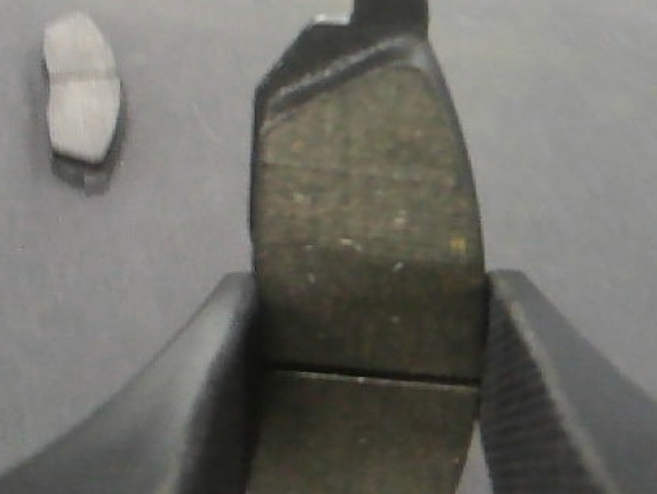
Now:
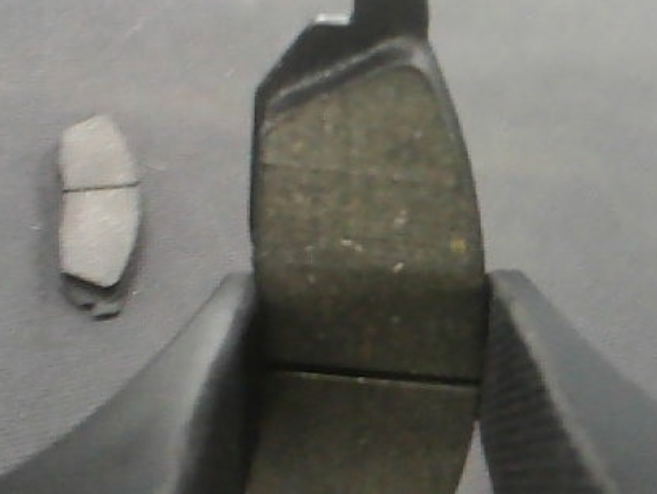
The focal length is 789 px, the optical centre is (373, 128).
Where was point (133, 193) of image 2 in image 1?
[115, 82]
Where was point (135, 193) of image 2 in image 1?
[116, 82]
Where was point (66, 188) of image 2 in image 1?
[51, 77]
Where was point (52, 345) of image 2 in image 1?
[45, 212]
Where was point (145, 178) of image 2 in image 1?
[125, 69]
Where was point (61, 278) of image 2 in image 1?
[51, 155]
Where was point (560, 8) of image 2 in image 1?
out of view
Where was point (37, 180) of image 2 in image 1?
[24, 73]
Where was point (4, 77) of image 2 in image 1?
out of view
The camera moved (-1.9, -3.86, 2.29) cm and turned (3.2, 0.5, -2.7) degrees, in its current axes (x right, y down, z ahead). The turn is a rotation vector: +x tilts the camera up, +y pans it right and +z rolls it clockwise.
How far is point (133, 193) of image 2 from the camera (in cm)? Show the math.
Match in image 1: (115, 82)
Lens distortion: small
With the camera's turn undone = (115, 82) rotated by (-3.2, -0.5, 2.7) degrees = (109, 114)
Disparity in y = 114 − 193 = -79 px
Pixels from centre = 114 − 128 = -14 px
Depth = (focal length × move down − pixels from centre × move ahead) ÷ disparity = (789 × (-3.86) − (-14) × 2.29) ÷ (-79) = (-3045.54 − (-32.06)) ÷ (-79) = -3013.48 ÷ (-79) = 38.1 cm
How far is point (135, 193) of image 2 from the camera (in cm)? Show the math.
Match in image 1: (116, 82)
Lens distortion: small
With the camera's turn undone = (116, 82) rotated by (-3.2, -0.5, 2.7) degrees = (110, 114)
Disparity in y = 114 − 193 = -79 px
Pixels from centre = 114 − 128 = -14 px
Depth = (focal length × move down − pixels from centre × move ahead) ÷ disparity = (789 × (-3.86) − (-14) × 2.29) ÷ (-79) = (-3045.54 − (-32.06)) ÷ (-79) = -3013.48 ÷ (-79) = 38.1 cm
